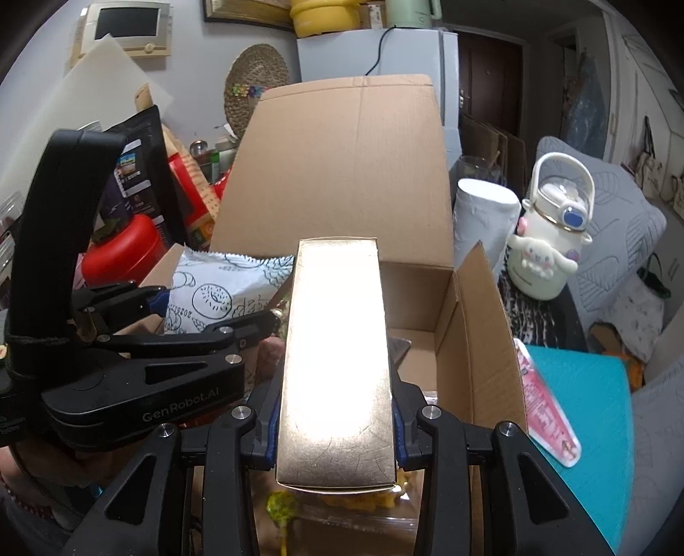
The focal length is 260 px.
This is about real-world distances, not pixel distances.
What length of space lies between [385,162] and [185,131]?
50.8cm

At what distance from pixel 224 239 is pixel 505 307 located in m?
0.339

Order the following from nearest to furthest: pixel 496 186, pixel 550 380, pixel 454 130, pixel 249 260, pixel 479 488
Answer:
pixel 479 488, pixel 249 260, pixel 550 380, pixel 496 186, pixel 454 130

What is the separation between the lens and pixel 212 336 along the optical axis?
11.1 centimetres

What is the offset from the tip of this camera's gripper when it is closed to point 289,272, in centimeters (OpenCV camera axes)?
(-2.9, -4.8, 2.6)

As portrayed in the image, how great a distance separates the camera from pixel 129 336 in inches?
3.42

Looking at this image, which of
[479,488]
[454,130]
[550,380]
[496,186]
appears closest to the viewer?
[479,488]

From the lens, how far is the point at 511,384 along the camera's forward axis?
9.7 centimetres

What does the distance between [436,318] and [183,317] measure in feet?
0.702

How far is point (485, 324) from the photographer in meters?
0.135

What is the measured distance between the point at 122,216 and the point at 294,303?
0.216 meters

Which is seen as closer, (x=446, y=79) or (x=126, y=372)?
(x=126, y=372)

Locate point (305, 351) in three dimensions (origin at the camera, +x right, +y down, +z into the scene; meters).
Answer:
(-0.012, 0.023, 0.101)

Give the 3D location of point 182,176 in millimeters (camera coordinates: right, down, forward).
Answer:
(-175, -131, 242)

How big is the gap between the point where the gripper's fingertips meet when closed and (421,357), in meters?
0.136

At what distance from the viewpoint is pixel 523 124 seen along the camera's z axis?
2.135 meters

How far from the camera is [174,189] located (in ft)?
0.803

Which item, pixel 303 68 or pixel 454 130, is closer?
pixel 454 130

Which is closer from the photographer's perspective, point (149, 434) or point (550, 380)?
point (149, 434)

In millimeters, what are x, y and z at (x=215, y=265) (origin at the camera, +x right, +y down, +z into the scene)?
(-74, -16, 148)

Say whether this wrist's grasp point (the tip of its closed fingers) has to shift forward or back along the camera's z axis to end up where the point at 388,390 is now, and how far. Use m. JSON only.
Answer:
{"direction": "back", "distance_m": 0.039}

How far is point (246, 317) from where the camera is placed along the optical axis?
138mm

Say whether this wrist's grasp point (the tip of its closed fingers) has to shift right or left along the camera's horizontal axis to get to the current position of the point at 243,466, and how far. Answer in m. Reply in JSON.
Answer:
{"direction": "left", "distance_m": 0.029}

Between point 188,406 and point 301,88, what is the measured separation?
0.355 meters

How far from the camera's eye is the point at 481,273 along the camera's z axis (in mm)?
151

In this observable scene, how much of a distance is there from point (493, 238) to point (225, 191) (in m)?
0.301

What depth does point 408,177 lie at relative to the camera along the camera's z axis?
21.2 cm
